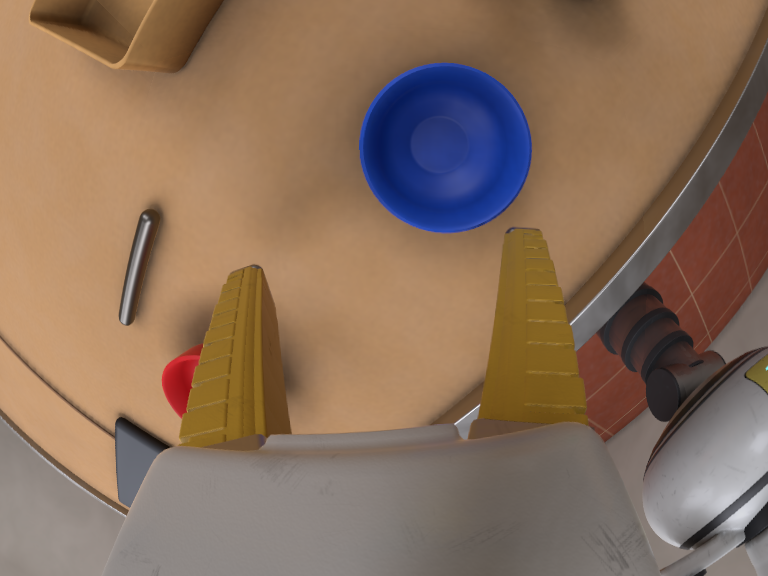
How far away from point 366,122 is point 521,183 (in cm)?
8.2

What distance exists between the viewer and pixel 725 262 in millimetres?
1028

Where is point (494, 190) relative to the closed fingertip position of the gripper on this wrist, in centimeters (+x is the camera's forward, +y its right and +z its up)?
(0.1, 6.0, 4.4)

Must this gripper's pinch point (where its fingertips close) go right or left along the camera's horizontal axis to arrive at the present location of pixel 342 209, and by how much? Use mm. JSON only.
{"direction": "left", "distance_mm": 26}

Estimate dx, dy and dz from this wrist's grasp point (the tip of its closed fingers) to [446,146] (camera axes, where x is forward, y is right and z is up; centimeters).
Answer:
(0.8, 3.6, 7.1)

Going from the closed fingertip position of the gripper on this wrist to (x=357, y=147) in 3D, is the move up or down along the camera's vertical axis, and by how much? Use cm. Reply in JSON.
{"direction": "up", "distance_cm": 7.3}

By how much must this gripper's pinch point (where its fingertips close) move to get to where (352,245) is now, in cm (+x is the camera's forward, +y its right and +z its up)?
(4.5, -2.0, 1.8)

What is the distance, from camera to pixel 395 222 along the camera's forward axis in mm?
206

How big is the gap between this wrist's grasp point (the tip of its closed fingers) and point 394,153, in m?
0.066

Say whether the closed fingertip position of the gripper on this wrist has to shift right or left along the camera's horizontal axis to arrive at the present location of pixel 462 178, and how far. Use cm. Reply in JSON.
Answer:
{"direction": "right", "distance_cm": 4.5}

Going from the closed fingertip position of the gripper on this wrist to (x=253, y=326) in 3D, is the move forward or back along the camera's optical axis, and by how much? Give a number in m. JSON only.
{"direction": "back", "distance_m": 0.056}

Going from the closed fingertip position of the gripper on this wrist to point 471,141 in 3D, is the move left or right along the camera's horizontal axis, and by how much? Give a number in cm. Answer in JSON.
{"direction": "right", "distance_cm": 5.0}

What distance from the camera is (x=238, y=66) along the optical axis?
0.518 ft

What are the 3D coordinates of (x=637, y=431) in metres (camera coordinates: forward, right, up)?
(1.455, 1.504, -0.852)

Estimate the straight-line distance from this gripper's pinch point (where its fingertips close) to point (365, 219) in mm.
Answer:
51

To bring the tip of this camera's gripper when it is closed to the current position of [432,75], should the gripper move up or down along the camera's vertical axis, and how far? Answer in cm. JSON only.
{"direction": "up", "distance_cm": 9.2}

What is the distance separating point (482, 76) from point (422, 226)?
0.267 ft

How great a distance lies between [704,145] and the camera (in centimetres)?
15.3

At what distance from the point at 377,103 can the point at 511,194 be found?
80 millimetres

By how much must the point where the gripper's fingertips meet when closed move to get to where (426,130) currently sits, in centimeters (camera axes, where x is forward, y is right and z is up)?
(0.4, 2.4, 7.9)
